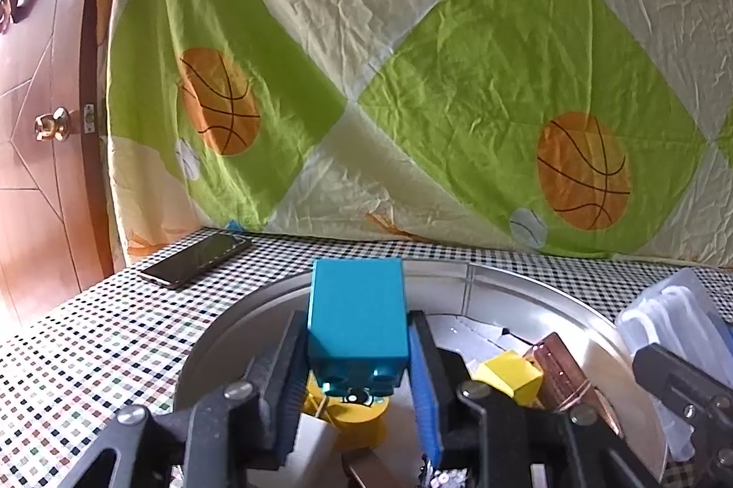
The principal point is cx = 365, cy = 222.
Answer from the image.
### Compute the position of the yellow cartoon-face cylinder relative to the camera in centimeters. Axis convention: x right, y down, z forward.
(0.3, 9.8, 17.1)

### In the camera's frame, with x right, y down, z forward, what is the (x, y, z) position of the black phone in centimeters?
(-20.6, 3.8, 43.3)

